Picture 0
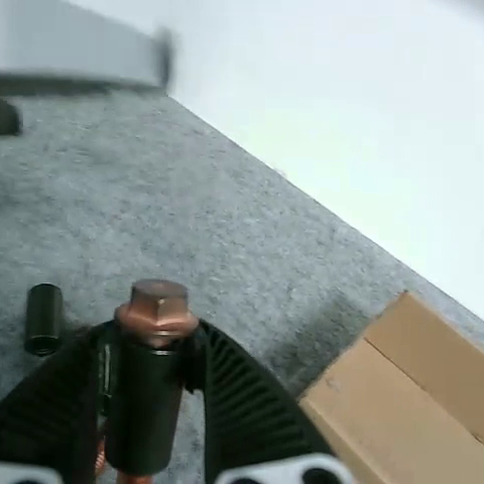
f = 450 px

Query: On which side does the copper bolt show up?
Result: left
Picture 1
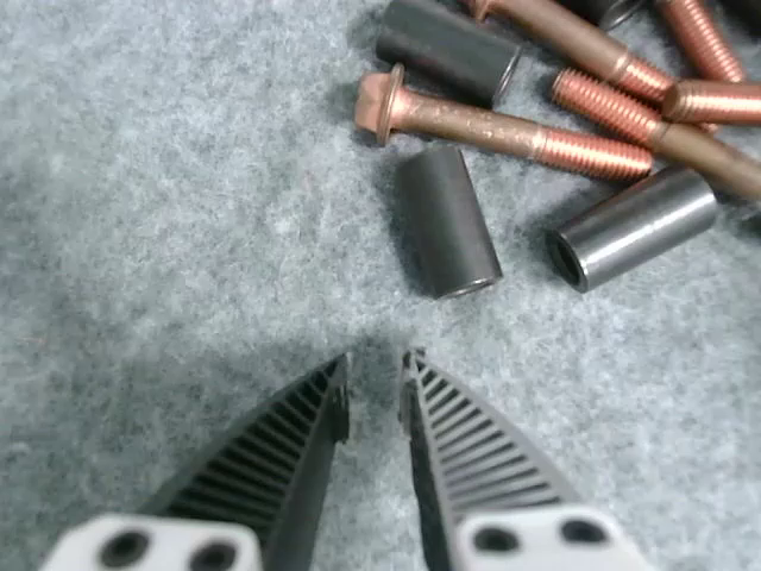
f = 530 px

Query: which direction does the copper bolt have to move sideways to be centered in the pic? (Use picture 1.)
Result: left
